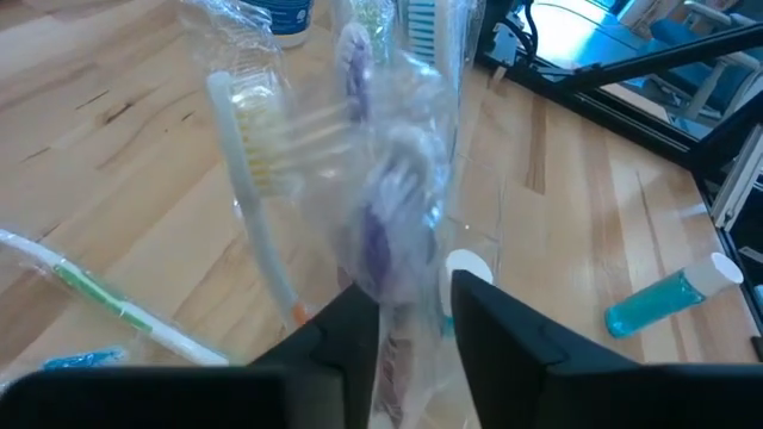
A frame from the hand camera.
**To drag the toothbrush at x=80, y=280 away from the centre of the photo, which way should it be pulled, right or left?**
left

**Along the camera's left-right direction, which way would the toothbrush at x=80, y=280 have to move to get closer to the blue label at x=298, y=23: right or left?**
right

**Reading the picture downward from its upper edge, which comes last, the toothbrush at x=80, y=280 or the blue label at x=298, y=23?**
the toothbrush

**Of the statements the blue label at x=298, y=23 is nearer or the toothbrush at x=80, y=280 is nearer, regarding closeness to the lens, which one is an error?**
the blue label is nearer

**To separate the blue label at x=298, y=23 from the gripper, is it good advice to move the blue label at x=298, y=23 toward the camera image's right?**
no

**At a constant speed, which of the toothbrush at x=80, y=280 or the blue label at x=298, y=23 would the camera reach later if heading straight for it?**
the blue label

